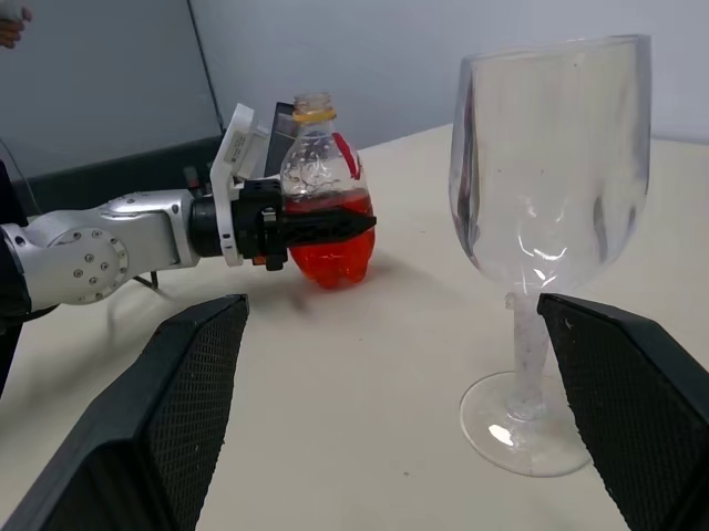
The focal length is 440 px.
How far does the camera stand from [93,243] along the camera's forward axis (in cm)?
29.1

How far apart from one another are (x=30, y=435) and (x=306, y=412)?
0.176 meters

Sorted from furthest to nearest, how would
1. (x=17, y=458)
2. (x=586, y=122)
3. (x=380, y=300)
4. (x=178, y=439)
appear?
(x=380, y=300) > (x=17, y=458) > (x=586, y=122) > (x=178, y=439)

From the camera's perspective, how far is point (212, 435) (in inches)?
3.09

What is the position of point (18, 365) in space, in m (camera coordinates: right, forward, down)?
(-0.257, 0.337, 0.075)

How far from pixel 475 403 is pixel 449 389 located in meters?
0.017

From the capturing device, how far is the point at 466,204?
0.153 m

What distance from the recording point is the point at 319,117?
316 mm

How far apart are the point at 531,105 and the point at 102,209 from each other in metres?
0.295

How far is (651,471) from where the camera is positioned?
0.066 meters

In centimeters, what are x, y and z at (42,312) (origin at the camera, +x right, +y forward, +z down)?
(-21.0, 29.7, 3.0)

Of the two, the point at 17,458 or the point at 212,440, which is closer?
the point at 212,440

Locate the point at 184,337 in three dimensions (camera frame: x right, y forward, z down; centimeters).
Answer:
(-2.7, 7.3, 1.2)

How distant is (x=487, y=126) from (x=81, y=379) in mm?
322

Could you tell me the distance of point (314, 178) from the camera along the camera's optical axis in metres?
0.323

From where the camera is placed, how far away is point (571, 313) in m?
0.090

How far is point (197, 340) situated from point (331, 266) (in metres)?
0.282

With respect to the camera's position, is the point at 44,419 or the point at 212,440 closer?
the point at 212,440

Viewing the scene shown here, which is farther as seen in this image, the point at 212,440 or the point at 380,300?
the point at 380,300

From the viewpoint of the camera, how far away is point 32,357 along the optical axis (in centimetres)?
34.4

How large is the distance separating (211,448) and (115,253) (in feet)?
0.867

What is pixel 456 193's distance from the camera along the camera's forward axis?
0.157 m

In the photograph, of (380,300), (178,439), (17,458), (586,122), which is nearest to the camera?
(178,439)
